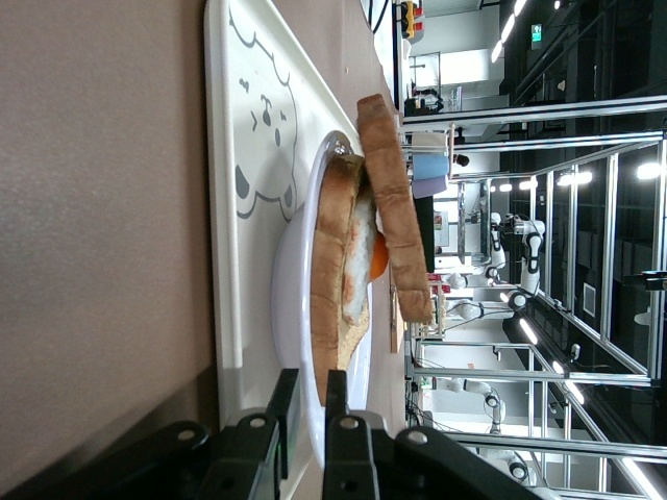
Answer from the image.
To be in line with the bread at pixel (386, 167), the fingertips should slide 35 mm right.
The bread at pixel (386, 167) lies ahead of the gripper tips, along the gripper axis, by 46 mm.
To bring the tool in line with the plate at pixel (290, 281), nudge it left.
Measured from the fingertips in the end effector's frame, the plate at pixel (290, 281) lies 15 mm left, 42 mm up and 60 mm forward.
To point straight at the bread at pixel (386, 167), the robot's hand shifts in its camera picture up.
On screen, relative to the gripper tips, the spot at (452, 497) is lower.
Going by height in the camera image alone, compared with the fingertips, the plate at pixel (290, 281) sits higher.
